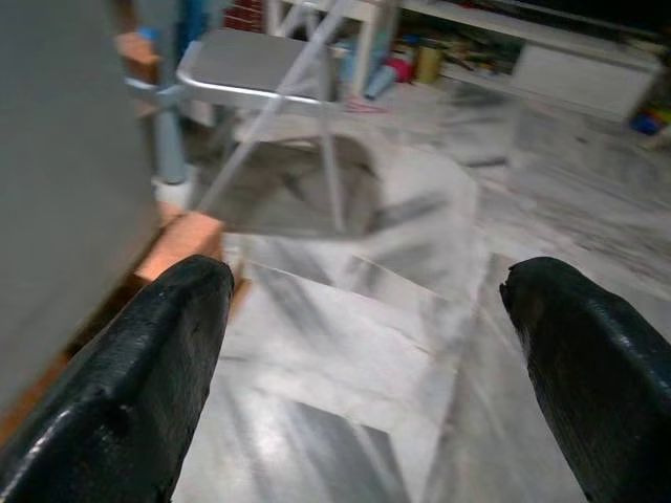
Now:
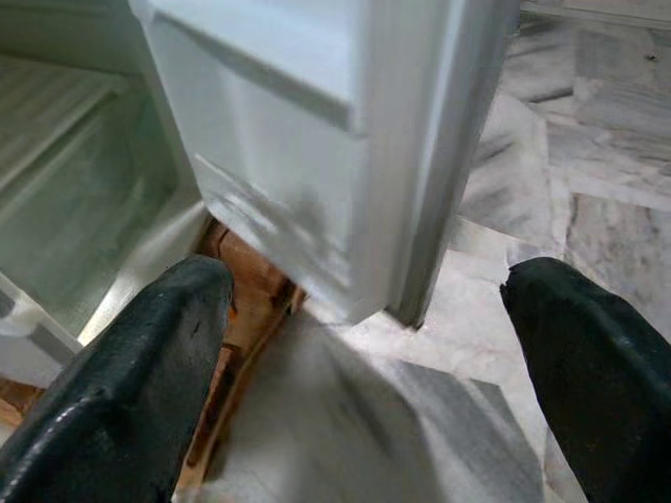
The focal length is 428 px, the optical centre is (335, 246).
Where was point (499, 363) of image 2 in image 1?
[392, 410]
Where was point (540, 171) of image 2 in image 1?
[465, 230]
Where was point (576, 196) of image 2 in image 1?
[494, 257]
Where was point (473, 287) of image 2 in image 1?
[380, 334]
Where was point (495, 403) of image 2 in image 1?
[381, 451]
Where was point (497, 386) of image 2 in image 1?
[386, 433]
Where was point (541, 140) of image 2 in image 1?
[471, 202]
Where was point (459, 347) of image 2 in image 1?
[357, 392]
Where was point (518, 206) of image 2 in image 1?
[439, 261]
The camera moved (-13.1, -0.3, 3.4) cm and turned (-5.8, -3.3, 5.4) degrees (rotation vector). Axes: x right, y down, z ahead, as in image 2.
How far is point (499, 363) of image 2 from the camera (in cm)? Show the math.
In image 1: (392, 410)
Lens distortion: small
With the camera's turn undone = (392, 410) rotated by (5.8, 3.3, -5.4) degrees = (428, 356)
Disparity in x = 428 - 499 = -71 px
Pixels from centre = 428 - 335 = 93 px
Depth = (focal length * move right - pixels from centre * move ahead) / disparity = (428 * (-13.1) - 93 * 3.4) / (-71) = (-5606.8 - 316.2) / (-71) = -5923 / (-71) = 83.4 cm
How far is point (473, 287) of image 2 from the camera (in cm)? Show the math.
In image 1: (380, 334)
Lens distortion: small
With the camera's turn undone = (380, 334) rotated by (5.8, 3.3, -5.4) degrees = (410, 284)
Disparity in x = 410 - 473 = -63 px
Pixels from centre = 410 - 335 = 75 px
Depth = (focal length * move right - pixels from centre * move ahead) / disparity = (428 * (-13.1) - 75 * 3.4) / (-63) = (-5606.8 - 255) / (-63) = -5861.8 / (-63) = 93.0 cm
